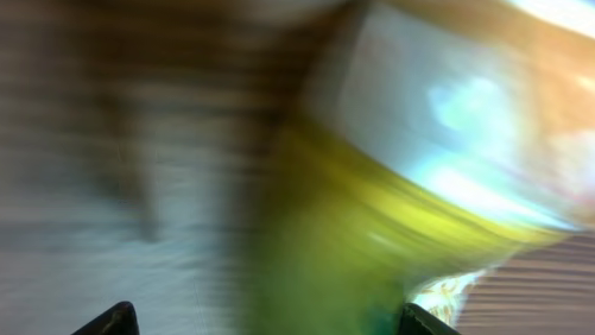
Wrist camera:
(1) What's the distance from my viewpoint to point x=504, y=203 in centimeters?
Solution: Approximately 12.8 centimeters
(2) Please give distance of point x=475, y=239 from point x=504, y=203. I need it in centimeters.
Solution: Approximately 1.5 centimeters
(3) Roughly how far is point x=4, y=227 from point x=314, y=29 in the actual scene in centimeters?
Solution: Approximately 9.6 centimeters
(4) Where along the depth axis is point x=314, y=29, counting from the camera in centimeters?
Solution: Approximately 9.3 centimeters
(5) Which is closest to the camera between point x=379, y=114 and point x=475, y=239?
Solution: Point x=379, y=114
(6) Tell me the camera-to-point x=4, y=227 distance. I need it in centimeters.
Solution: Approximately 9.6 centimeters
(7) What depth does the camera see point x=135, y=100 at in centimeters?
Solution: Approximately 9.0 centimeters
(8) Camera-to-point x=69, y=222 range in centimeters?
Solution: Approximately 9.9 centimeters
